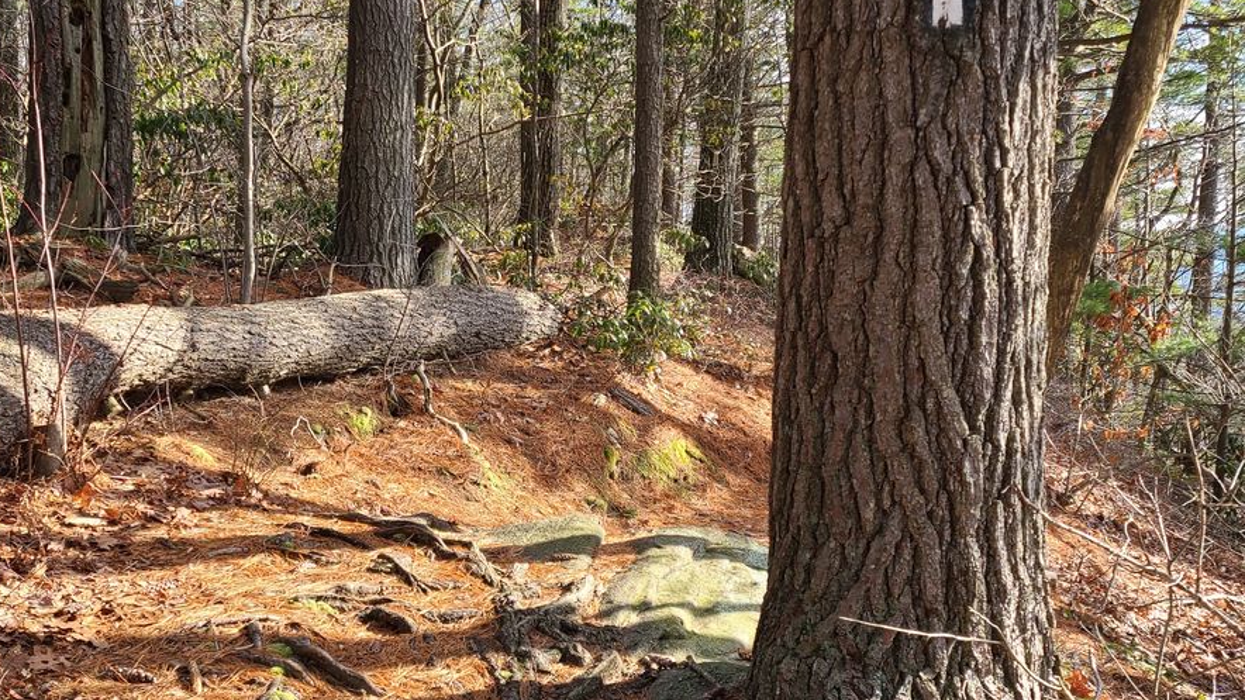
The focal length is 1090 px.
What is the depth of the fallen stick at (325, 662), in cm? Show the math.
Opposite edges: (283, 635), (378, 698)
Actual size ~ 38.6 cm
Size in pixels = sqrt((378 - 283)**2 + (698 - 635)**2) = 114 px
Distance from the camera = focal length * actual size / size in pixels = 1090 * 38.6 / 114 = 369.1 cm
